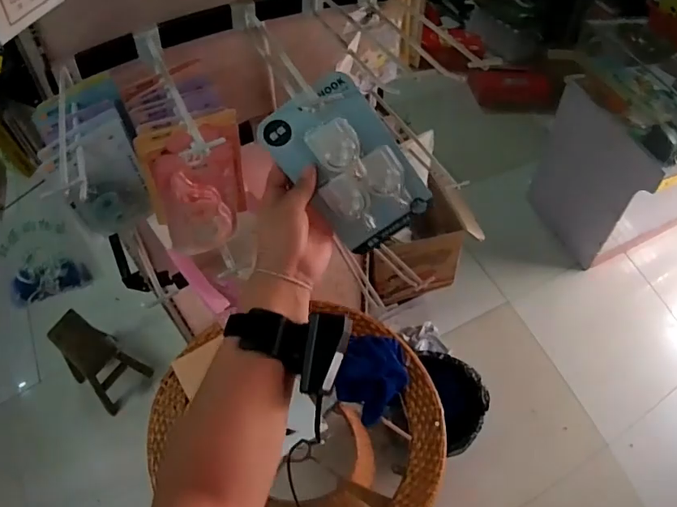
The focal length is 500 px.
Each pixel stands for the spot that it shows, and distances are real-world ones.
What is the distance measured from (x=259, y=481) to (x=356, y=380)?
0.51m

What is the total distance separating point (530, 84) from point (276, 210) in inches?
84.23

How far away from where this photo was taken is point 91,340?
4.525 feet

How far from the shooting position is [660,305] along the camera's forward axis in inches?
63.44

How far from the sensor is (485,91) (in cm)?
222.1

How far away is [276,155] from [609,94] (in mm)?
1329

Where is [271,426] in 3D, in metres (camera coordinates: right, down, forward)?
(-0.056, 0.140, 0.389)

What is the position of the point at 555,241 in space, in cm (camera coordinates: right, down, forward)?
(81.0, -6.5, 175.3)

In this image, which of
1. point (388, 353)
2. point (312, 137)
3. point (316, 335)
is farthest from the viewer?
point (388, 353)

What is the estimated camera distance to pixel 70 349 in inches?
57.49

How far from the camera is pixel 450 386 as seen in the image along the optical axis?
1.19m

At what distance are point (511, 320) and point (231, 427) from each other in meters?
1.40

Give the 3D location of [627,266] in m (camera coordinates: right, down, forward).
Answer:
(1.126, 0.016, 1.727)

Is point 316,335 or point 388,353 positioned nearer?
point 316,335

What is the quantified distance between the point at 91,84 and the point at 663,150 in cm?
148.2

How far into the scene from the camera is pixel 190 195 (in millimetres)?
462

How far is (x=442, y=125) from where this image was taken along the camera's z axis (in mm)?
2172

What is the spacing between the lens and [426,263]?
1221mm

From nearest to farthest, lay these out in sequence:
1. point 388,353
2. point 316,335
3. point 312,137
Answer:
point 316,335 < point 312,137 < point 388,353

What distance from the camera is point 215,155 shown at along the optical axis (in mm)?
463

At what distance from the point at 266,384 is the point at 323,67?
387 millimetres

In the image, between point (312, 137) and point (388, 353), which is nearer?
point (312, 137)
